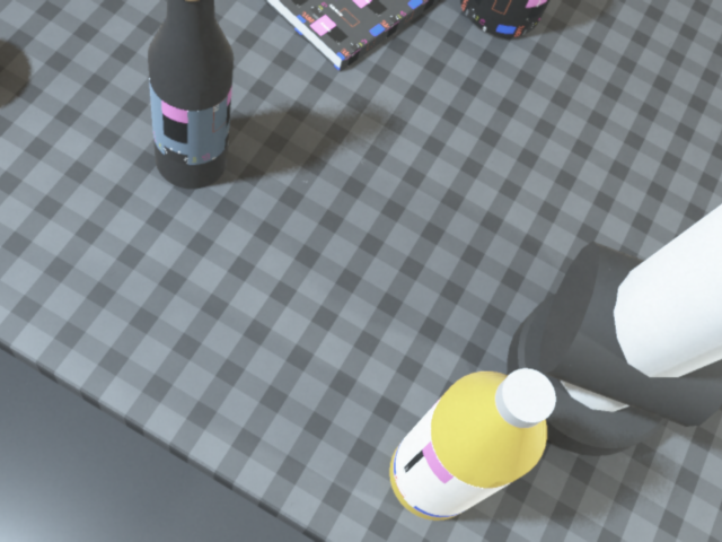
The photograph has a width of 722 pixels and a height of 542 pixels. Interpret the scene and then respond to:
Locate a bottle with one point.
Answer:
(473, 443)

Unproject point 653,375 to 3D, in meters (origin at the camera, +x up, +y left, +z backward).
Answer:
(-0.069, -0.194, -0.598)

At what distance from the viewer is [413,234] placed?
2.507ft

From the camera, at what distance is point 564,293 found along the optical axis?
2.193 feet

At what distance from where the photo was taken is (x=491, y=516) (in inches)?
26.66

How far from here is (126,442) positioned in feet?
4.91

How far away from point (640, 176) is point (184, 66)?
0.44 meters

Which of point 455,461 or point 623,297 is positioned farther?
point 623,297

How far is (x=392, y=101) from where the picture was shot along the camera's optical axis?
816 millimetres

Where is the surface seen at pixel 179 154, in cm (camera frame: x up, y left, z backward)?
(9.1, 14.0, -69.6)

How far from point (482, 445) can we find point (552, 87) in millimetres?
447

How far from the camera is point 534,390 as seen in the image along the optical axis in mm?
491

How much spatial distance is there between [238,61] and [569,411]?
0.42m

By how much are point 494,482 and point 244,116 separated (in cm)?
40.2

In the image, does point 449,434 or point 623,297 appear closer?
point 449,434

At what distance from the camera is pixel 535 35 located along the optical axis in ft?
2.88

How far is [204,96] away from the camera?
63.0 cm
